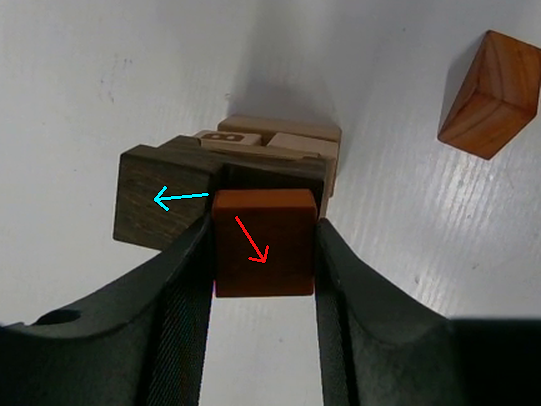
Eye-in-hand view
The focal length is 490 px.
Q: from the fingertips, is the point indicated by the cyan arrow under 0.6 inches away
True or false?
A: False
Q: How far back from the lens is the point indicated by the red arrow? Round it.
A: 6 inches
